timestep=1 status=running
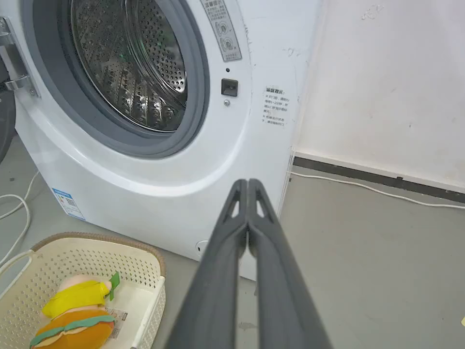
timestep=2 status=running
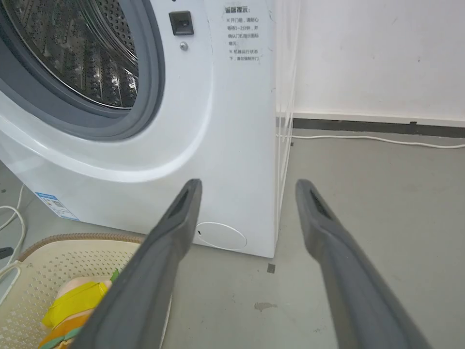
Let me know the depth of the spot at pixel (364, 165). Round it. 73 centimeters.
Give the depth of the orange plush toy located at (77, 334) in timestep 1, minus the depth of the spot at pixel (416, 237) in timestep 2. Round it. -12 centimeters.
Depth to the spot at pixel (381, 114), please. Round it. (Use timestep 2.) 75 centimeters.
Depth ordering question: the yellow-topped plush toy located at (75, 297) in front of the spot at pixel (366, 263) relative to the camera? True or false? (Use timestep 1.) True.
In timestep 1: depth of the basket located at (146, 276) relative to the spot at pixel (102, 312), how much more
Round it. 8 centimeters.
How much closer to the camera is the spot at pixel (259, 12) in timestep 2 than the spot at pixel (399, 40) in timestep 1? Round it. 41 centimeters.
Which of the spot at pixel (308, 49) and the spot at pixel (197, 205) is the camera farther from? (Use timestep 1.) The spot at pixel (197, 205).
